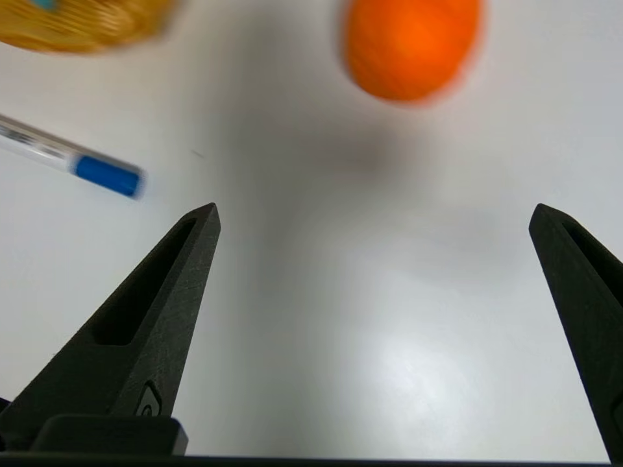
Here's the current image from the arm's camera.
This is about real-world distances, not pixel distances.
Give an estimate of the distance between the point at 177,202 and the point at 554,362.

26.5 centimetres.

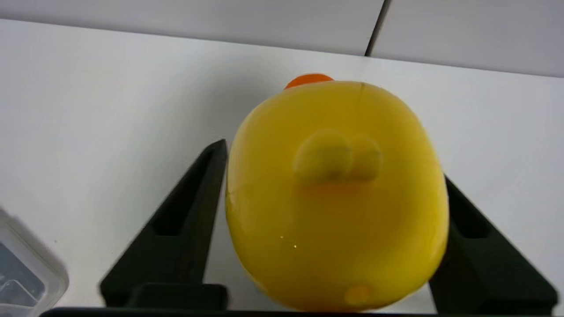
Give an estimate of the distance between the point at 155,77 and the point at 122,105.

2.9 centimetres.

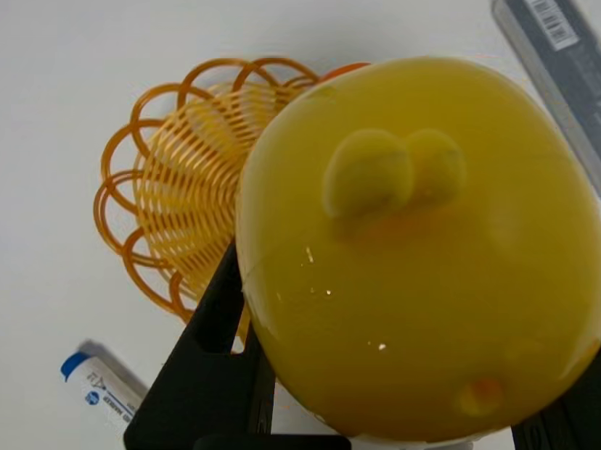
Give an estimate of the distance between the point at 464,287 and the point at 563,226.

2.0 centimetres.

